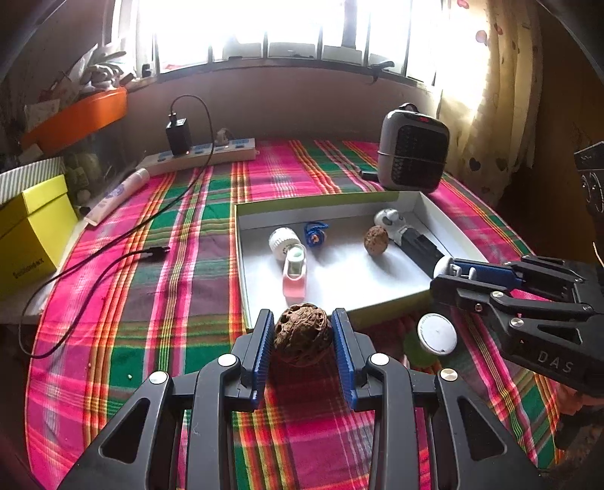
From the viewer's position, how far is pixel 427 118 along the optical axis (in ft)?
0.888

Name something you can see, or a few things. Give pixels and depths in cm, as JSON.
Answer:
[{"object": "brown walnut", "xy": [302, 338], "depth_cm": 10.0}, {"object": "plaid cloth", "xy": [150, 320], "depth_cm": 16.7}, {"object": "green-edged white tray", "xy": [377, 305], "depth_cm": 15.1}, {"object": "power strip", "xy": [199, 156], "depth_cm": 38.7}]

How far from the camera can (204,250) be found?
23.2 centimetres

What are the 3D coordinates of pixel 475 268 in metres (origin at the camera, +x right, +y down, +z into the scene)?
(0.122, 0.009, 0.130)

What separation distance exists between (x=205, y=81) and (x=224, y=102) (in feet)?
0.261

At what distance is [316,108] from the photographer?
0.523m

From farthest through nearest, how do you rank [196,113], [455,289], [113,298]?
[196,113] → [113,298] → [455,289]

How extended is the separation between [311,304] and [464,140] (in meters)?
0.855

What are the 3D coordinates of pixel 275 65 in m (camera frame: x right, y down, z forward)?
(-0.066, -0.472, 0.429)

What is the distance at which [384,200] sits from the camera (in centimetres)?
27.7

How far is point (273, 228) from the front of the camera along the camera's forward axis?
0.258 meters

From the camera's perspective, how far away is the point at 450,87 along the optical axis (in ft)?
1.563

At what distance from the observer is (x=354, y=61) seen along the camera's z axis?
0.464m

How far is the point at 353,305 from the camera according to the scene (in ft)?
0.627

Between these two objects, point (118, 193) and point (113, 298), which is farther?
point (118, 193)

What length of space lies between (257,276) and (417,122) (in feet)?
0.999

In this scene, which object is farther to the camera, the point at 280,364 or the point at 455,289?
the point at 280,364

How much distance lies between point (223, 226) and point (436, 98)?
764mm
